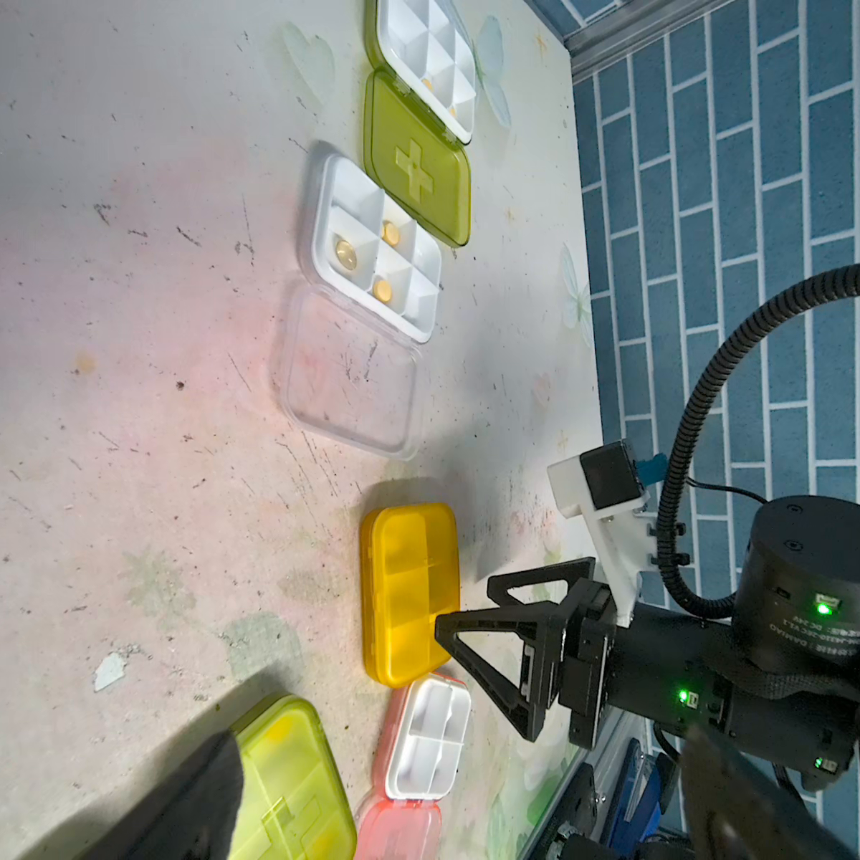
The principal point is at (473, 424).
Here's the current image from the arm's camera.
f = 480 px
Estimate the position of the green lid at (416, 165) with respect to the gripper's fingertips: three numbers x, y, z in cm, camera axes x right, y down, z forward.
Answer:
(-2.9, -23.0, 21.7)
